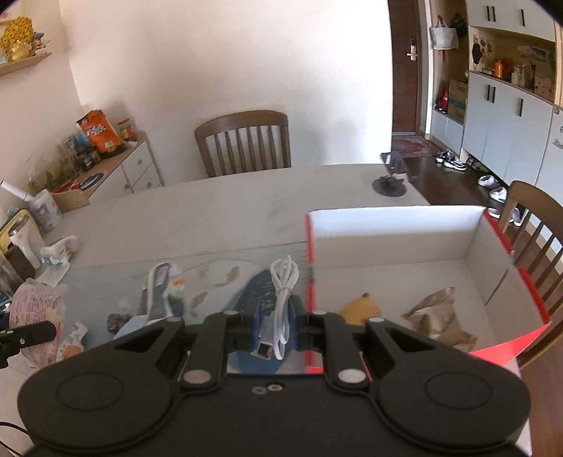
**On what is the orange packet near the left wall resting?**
On the wooden-topped counter

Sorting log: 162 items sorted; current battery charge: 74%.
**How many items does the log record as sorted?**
The log records 162 items as sorted.

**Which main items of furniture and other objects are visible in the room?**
The view includes a table, wooden chairs, cabinets, an open box, packets and bags, several shoes and a dark door.

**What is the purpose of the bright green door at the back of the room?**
The door at the back of the room is dark brown rather than bright green, and its purpose cannot be determined from the photo.

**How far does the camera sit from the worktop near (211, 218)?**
55.5 cm.

